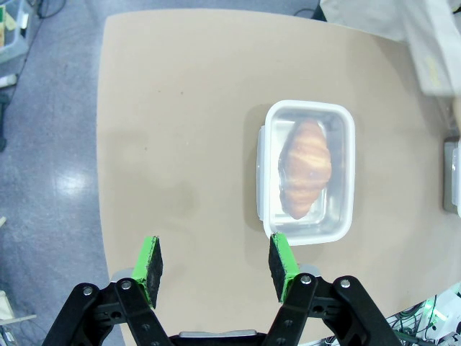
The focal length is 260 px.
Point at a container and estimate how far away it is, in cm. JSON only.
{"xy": [327, 221], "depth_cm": 39.5}
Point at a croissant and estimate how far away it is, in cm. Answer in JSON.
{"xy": [305, 163], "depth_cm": 38.2}
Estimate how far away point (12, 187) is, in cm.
110.2
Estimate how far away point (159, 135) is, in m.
0.361
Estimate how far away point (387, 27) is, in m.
0.405
